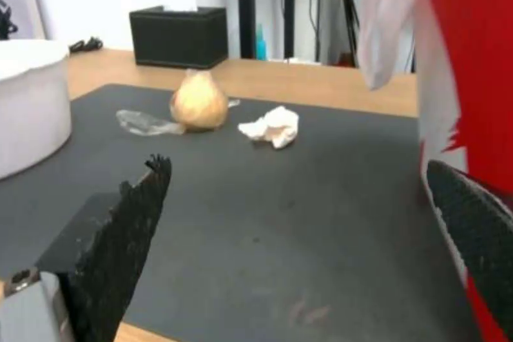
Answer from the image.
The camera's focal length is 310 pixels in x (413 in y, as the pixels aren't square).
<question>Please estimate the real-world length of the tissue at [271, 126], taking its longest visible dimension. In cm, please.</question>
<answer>Approx. 7.2 cm</answer>
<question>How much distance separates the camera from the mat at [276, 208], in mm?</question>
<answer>Approx. 341 mm</answer>
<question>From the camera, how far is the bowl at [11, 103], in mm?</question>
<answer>Approx. 351 mm</answer>
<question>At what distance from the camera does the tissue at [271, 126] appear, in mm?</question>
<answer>Approx. 428 mm</answer>
